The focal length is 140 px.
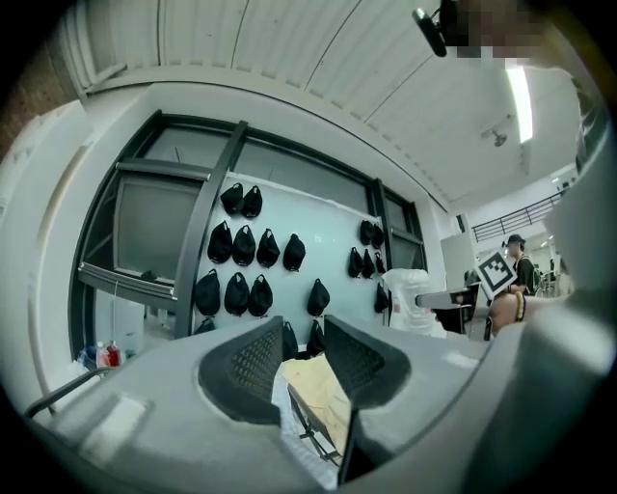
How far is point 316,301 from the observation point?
3.131 ft

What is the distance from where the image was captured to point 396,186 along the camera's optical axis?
1855mm

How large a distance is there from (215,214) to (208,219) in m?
0.110

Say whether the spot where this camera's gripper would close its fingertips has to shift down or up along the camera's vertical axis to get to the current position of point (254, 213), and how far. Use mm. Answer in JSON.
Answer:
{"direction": "up", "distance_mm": 263}

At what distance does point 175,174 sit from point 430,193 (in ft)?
10.810

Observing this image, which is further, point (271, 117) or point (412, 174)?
point (412, 174)

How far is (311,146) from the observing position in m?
1.396

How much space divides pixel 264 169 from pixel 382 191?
1438 millimetres

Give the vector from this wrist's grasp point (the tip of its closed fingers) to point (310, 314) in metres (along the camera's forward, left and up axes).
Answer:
(0.897, -0.036, -0.470)

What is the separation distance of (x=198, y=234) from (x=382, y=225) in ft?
5.686

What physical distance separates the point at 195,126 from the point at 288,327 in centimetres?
199.6

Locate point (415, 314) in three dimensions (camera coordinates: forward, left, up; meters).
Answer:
(0.692, -0.659, -0.423)

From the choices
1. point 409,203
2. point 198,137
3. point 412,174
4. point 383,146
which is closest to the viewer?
point 198,137

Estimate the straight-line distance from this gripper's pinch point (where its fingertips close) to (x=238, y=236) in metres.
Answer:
0.878

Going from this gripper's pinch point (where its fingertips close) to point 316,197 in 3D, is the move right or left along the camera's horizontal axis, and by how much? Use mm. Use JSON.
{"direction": "right", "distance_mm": 101}

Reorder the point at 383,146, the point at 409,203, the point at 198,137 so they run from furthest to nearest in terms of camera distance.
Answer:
the point at 409,203 → the point at 383,146 → the point at 198,137

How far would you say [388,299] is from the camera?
127.9 centimetres

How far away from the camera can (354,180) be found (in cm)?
176.5

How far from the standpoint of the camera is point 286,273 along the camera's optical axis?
1025mm

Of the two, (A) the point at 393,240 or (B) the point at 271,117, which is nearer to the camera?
(B) the point at 271,117

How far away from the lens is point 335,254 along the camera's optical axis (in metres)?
1.242

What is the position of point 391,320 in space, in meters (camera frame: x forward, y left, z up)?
(0.800, -0.565, -0.507)

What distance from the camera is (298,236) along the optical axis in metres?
1.137

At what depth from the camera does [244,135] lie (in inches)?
45.42

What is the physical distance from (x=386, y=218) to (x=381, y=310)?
1001 mm

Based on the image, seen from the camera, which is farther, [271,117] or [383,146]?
[383,146]

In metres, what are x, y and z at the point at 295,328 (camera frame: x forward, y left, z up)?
(0.939, 0.067, -0.604)
